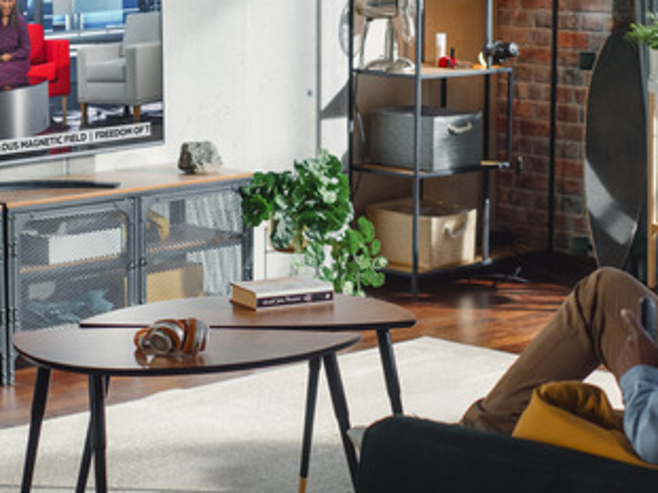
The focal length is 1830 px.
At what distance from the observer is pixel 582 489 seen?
8.99 ft

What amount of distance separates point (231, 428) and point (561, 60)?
3030mm

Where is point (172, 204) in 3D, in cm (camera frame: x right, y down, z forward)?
(-53, -14, 624)

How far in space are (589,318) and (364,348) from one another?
2.43 metres

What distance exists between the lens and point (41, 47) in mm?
6059

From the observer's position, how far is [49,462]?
4939 mm

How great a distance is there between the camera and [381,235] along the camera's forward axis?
7425 mm

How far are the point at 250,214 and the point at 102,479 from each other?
2.47m

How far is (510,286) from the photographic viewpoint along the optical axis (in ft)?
23.9

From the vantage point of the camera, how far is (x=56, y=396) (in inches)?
224

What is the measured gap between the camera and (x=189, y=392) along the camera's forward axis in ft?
18.6

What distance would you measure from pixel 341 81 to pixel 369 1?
13.5 inches

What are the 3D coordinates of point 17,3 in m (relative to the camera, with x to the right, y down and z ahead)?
(-1.01, -0.79, 5.95)

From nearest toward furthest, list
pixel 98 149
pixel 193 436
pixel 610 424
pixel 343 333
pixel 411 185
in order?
pixel 610 424 < pixel 343 333 < pixel 193 436 < pixel 98 149 < pixel 411 185

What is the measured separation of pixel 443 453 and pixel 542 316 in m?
3.91

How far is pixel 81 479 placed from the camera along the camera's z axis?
4267 mm

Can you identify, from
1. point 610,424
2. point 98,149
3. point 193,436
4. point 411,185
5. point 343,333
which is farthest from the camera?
point 411,185

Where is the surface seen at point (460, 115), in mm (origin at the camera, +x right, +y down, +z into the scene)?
(522, -522, 7251)

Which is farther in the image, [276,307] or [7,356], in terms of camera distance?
[7,356]

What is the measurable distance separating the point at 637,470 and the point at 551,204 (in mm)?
5079

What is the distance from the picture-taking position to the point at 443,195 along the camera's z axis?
781cm

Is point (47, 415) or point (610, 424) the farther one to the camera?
point (47, 415)

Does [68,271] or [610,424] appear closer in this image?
[610,424]
